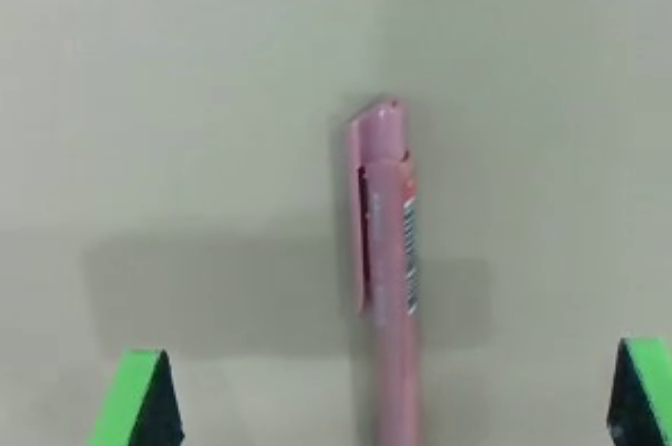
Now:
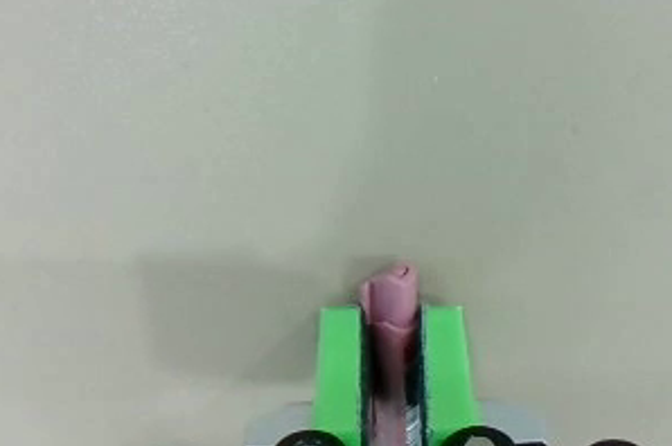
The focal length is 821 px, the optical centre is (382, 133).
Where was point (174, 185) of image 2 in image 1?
[192, 15]
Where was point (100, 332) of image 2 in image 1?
[106, 179]
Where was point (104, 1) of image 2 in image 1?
out of view
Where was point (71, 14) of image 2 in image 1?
out of view
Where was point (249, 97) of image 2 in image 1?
out of view
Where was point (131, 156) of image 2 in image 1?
out of view
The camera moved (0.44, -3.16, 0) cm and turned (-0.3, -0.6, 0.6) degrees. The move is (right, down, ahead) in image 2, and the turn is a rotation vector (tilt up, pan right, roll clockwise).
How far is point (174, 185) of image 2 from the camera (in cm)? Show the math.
Match in image 1: (192, 15)
Lens distortion: small
Without the rotation = (192, 15) rotated by (0.3, 0.6, -0.6) degrees = (200, 13)
Disparity in y = 13 − 185 = -172 px
Pixels from centre = 13 − 133 = -120 px
Depth = (focal length × move down − pixels from centre × move ahead) ÷ disparity = (821 × (-3.16) − (-120) × 0) ÷ (-172) = (-2594.36 − 0) ÷ (-172) = -2594.36 ÷ (-172) = 15.1 cm
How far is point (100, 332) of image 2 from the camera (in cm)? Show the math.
Match in image 1: (106, 179)
Lens distortion: too large to triangulate
Depth by eye ≈ 15.7 cm
